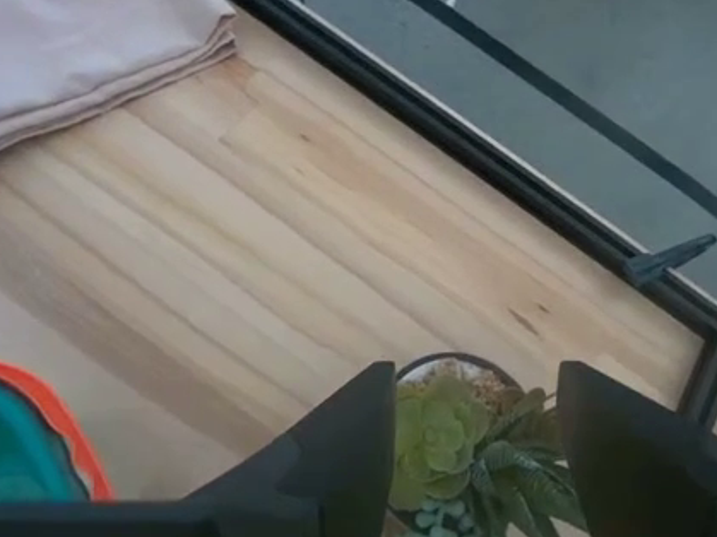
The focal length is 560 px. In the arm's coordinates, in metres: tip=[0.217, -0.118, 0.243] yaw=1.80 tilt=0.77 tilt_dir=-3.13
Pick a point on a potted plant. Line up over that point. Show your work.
Potted plant: pixel (462, 460)
Where the gripper would land: (363, 466)
Offset right in the image ≈ 0.044 m
Offset up in the image ≈ -0.001 m
Image right, in the arm's axes = (cos(yaw), sin(yaw)) = (cos(1.80), sin(1.80)) = (-0.227, 0.974)
Image up, in the arm's axes = (-sin(yaw), cos(yaw)) = (-0.974, -0.227)
Move = offset right * image right + offset up * image up = 0.044 * (-0.227, 0.974) + (-0.001) * (-0.974, -0.227) = (-0.009, 0.043) m
Target = tip + move = (0.217, -0.118) + (-0.009, 0.043) = (0.208, -0.075) m
Distance to move = sqrt((-0.009)^2 + 0.043^2) = 0.044 m
Lined up before moving (within 0.02 m)? 0.044 >= 0.02, so no
